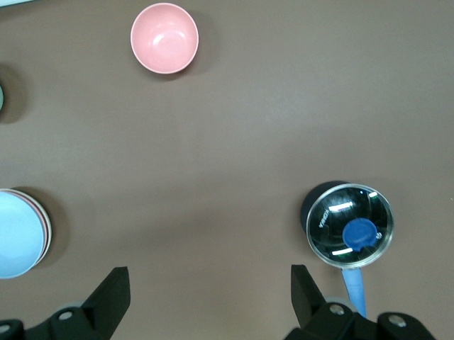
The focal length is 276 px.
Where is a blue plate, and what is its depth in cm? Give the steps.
Position in the image: (15, 235)
Edges: (22, 200), (22, 274)
Size in pixels = 274 - 200 = 74 px
Physical size ≈ 17.1 cm
Depth = focal length × physical size / size in pixels = 276 × 17.1 / 74 = 63.8 cm
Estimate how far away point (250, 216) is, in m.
0.63
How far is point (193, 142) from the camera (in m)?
0.62
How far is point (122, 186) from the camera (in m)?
0.64
